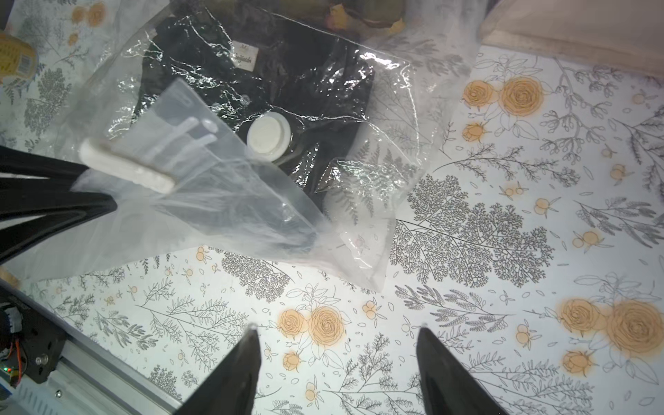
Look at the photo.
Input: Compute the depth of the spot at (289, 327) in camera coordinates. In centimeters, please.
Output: 26.6 centimeters
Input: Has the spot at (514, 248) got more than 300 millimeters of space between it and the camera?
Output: no
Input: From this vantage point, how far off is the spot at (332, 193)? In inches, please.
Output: 10.6 inches
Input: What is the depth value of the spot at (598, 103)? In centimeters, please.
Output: 22.5 centimeters
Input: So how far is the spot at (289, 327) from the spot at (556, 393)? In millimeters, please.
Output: 261 millimeters
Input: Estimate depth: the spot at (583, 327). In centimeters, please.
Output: 21.2 centimeters
